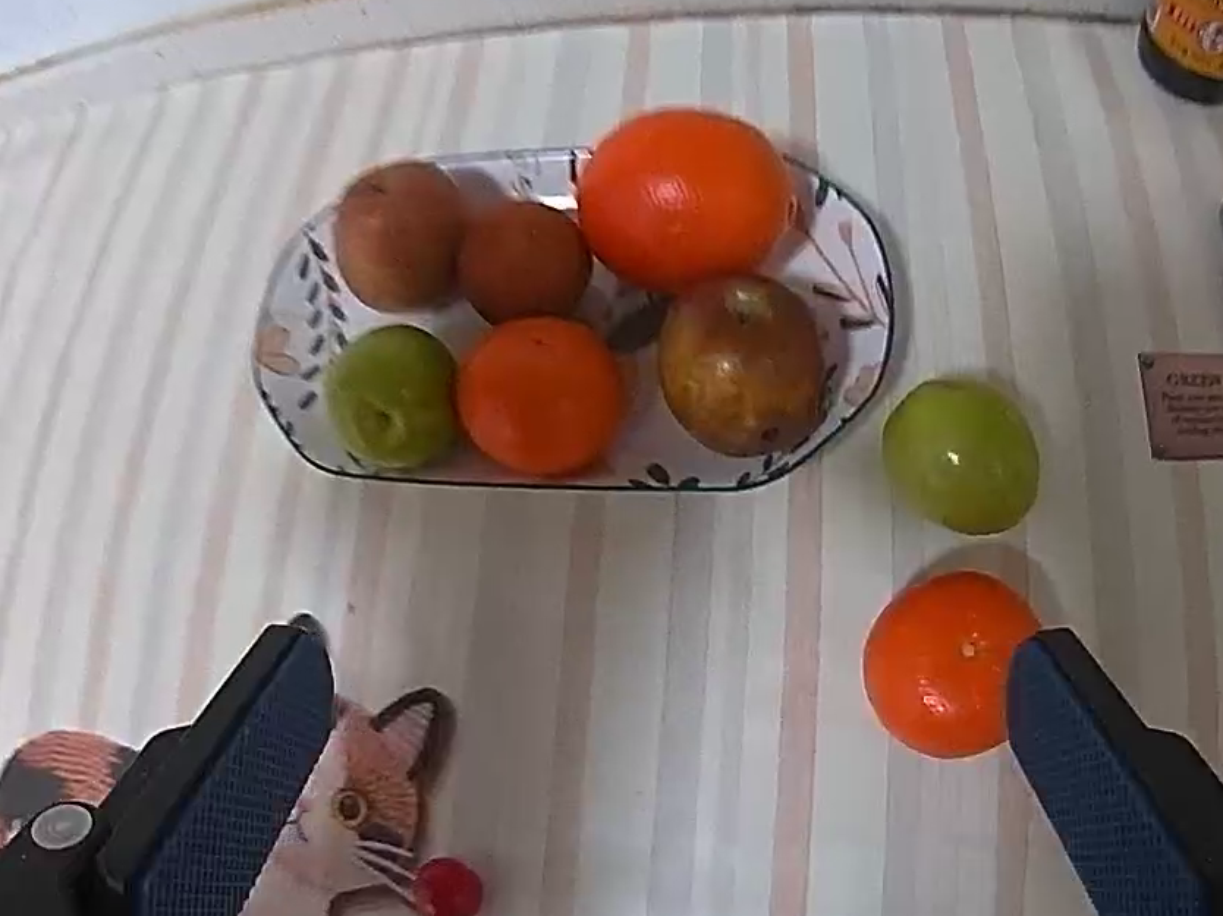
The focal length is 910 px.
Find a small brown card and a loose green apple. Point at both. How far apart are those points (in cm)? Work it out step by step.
Small brown card: at (1214, 405), depth ≈ 34.1 cm
Loose green apple: at (961, 456), depth ≈ 30.4 cm
Difference in the image plane ≈ 13.5 cm
Depth difference = 34.1 − 30.4 = 3.7 cm
Distance = √(difference in the image plane² + depth difference²) = √(13.5² + 3.7²) = 14.0 cm
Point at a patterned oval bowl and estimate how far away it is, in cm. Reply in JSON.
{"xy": [870, 309], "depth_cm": 35.4}
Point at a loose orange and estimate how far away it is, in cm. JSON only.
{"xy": [943, 661], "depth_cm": 27.5}
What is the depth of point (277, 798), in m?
0.092
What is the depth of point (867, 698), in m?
0.317
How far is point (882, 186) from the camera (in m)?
0.406
